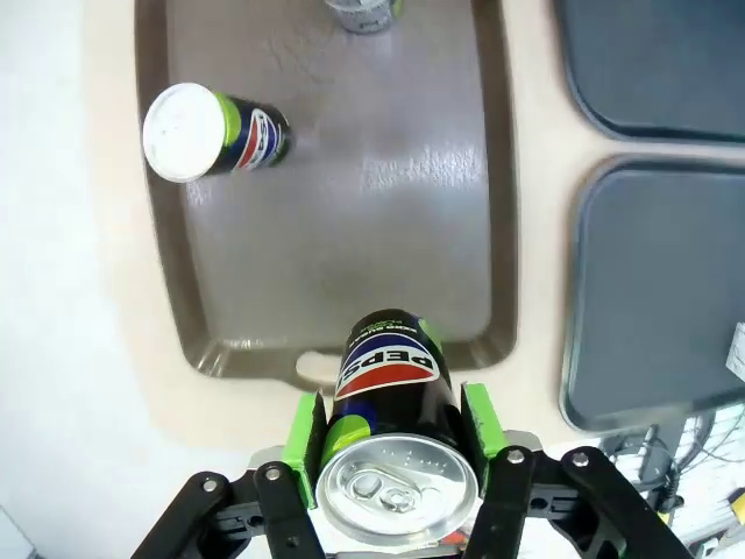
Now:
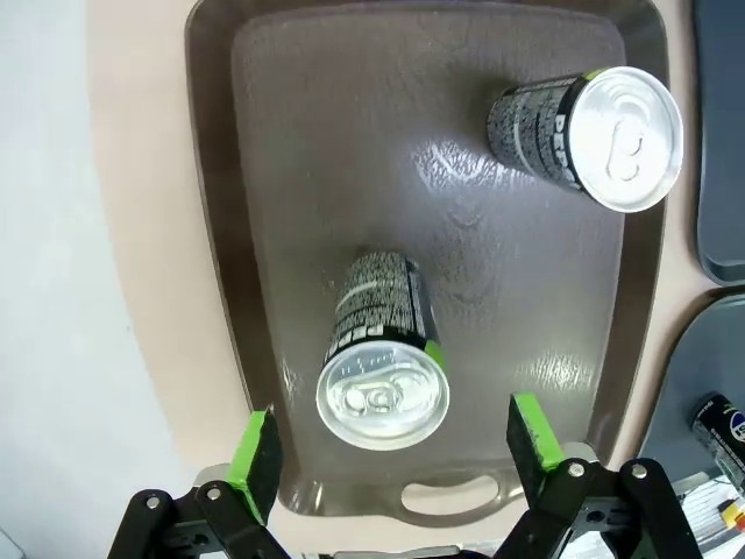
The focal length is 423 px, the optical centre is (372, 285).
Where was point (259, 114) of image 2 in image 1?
[184, 23]
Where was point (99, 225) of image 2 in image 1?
[80, 116]
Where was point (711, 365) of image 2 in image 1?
[640, 242]
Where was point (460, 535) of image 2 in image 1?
hidden
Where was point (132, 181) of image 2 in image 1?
[104, 80]
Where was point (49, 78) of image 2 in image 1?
[61, 22]
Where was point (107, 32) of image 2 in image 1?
out of view
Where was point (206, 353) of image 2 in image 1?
[140, 209]
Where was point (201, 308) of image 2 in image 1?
[139, 169]
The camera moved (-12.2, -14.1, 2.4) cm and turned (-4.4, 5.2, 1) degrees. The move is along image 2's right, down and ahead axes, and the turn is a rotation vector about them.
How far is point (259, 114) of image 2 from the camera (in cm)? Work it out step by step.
Same point in image 1: (184, 23)
Lens distortion: too large to triangulate
Estimated depth: about 23.0 cm
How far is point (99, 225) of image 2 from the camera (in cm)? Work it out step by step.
Same point in image 1: (80, 116)
Lens distortion: too large to triangulate
Estimated depth: about 25.6 cm
